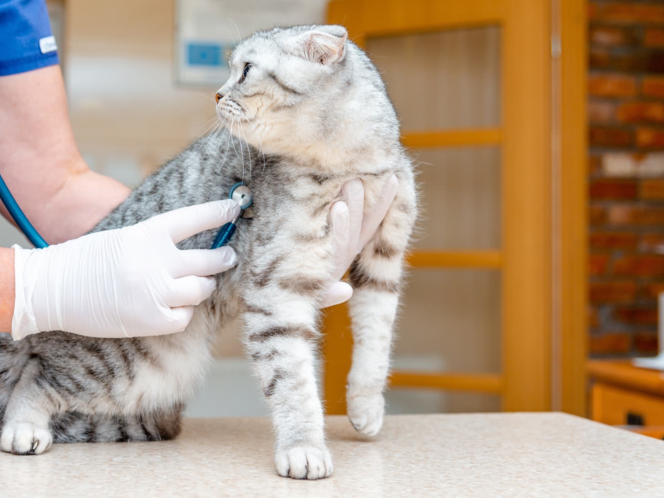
distance camera the white latex glove at (122, 277)
Give it in m. 0.85
distance camera the stethoscope chest piece at (245, 204)
Give it in m. 0.89
distance camera the point at (51, 269)
Give it in m. 0.86
